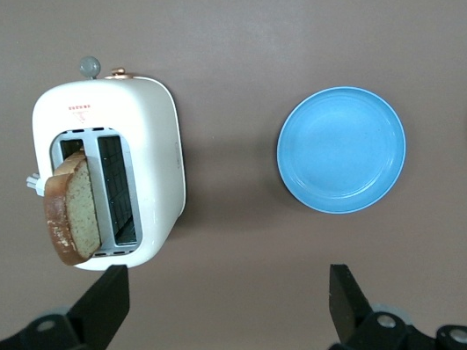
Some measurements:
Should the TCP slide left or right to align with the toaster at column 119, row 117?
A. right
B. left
B
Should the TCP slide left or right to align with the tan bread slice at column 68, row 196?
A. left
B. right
A
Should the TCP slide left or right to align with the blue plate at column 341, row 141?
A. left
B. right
B
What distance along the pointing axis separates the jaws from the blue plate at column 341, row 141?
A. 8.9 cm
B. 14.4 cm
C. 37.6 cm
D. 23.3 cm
C
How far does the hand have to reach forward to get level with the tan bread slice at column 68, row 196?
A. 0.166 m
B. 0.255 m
A
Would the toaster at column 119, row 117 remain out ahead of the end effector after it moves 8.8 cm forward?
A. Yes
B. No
A
